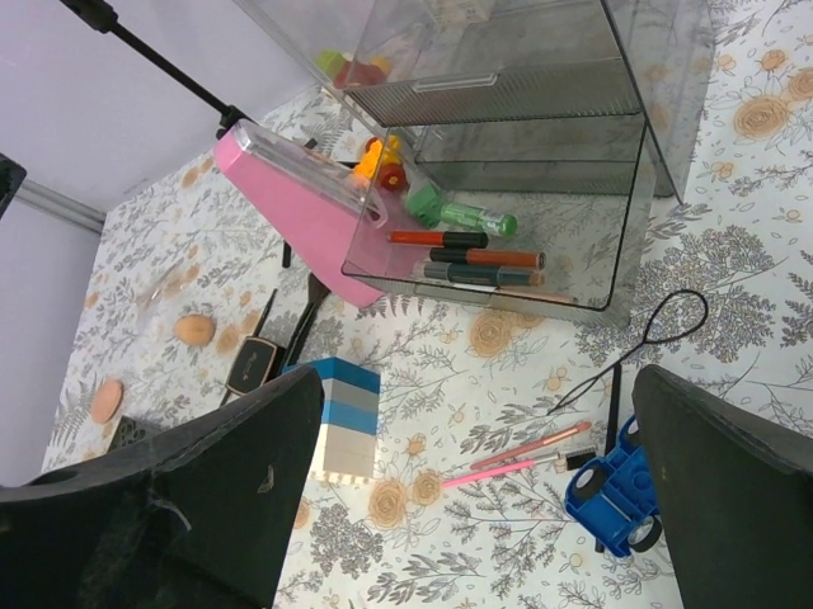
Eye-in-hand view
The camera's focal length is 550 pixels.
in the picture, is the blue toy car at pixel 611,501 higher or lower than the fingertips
Lower
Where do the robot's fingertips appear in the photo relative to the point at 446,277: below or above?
Below
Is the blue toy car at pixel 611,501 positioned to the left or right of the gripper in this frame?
Right
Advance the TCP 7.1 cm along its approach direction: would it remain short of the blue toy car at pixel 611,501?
No
